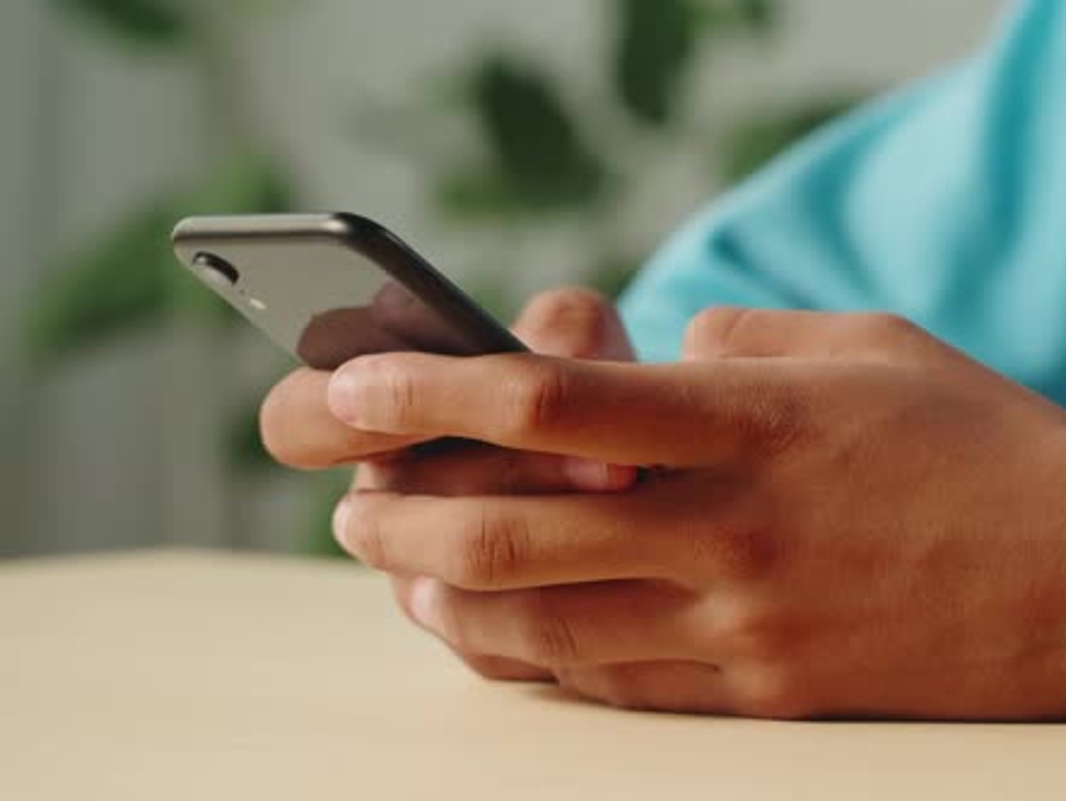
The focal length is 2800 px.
Q1. How far away from the viewer does point (379, 401) sit? Use a full sentence.
A1. From where the picture was taken, point (379, 401) is about 586 millimeters away.

Q2. How far away from the viewer does the black smartphone located at (336, 288) sit? Use a full sentence.
A2. From where the picture was taken, the black smartphone located at (336, 288) is about 572 millimeters away.

Q3. How far away from the viewer does point (1059, 478) sit? Use a full sentence.
A3. From where the picture was taken, point (1059, 478) is about 588 millimeters away.

Q4. How far away from the viewer does point (763, 580) sit? Use a full sentence.
A4. From where the picture was taken, point (763, 580) is about 584 millimeters away.

